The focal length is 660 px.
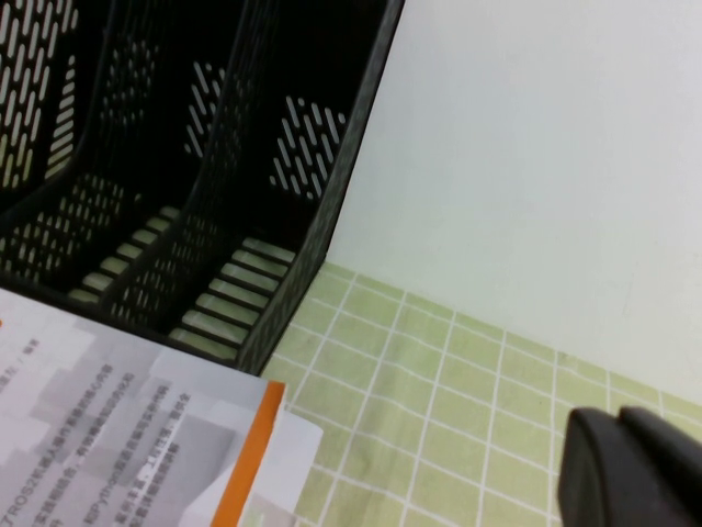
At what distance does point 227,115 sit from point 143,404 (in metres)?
0.250

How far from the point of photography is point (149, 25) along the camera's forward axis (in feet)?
1.527

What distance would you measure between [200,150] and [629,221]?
1.135ft

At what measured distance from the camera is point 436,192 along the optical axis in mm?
534

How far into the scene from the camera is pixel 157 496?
216 millimetres

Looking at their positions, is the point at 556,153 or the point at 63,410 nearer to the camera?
the point at 63,410

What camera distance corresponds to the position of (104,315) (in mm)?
338

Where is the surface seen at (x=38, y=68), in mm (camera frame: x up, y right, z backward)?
(153, -228, -504)

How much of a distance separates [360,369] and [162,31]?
11.30 inches

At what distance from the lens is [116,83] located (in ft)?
1.514

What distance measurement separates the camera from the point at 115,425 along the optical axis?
230 millimetres

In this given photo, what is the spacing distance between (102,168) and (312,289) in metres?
0.187

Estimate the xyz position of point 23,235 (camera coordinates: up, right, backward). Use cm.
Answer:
(2.3, -20.4, -42.8)

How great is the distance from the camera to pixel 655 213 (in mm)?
500

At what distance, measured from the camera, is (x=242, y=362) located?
363 millimetres

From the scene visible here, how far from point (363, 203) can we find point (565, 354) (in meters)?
0.222

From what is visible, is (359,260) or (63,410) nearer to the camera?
(63,410)

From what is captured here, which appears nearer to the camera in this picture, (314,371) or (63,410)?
(63,410)

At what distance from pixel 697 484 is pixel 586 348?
52.0 centimetres

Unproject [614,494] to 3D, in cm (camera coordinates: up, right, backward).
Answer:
(-2.9, 3.5, -8.5)

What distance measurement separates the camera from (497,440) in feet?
1.593
